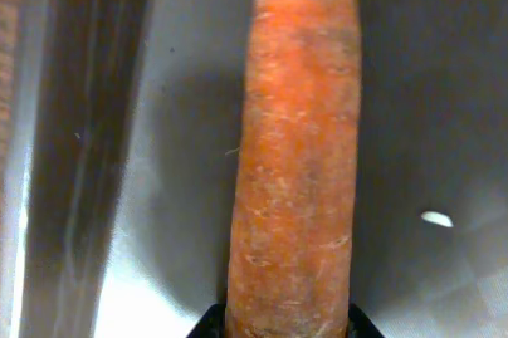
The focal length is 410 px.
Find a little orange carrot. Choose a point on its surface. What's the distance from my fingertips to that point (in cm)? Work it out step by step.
Where the fingertips would meet: at (274, 327), depth ~ 9.5 cm
Little orange carrot: at (294, 182), depth ~ 7.3 cm
Forward = object depth - fingertip depth = 7.3 - 9.5 = -2.2 cm
Right of the fingertips ~ 0.4 cm
Down from the fingertips ~ -3.4 cm
Distance = sqrt(forward**2 + right**2 + down**2) = sqrt((-2.2)**2 + 0.4**2 + (-3.4)**2) = 4.1 cm
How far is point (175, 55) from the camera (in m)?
0.08
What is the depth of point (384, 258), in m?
0.09
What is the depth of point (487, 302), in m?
0.10
